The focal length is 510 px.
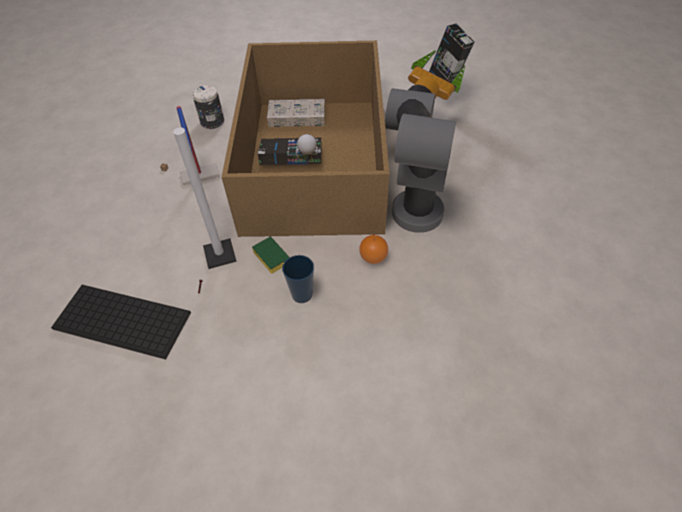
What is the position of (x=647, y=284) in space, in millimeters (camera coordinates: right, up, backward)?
(759, -71, -1273)

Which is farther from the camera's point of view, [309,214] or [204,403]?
[309,214]

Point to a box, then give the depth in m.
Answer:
(452, 53), 1.527 m

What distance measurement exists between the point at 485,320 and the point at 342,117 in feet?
2.79

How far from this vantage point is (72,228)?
4.689 ft

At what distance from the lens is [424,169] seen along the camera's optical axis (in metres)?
1.19

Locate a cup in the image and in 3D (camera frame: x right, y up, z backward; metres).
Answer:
(298, 271), at (-0.103, -0.038, -1.249)

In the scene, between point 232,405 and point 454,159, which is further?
point 454,159

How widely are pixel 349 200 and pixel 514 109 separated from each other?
786mm

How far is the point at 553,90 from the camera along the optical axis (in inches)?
69.93

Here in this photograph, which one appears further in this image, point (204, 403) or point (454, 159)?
point (454, 159)

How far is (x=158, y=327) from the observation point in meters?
1.21

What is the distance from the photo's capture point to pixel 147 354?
1.18 metres

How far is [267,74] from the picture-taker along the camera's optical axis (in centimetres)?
166.6

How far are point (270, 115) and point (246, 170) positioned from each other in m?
0.28

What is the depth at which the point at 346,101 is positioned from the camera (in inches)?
68.87

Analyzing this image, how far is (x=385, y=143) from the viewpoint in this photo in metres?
1.29

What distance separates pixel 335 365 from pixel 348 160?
684mm

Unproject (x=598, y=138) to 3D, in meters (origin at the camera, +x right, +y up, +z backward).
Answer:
(0.808, 0.369, -1.616)

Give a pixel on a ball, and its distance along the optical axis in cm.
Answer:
[306,144], 146.7 cm
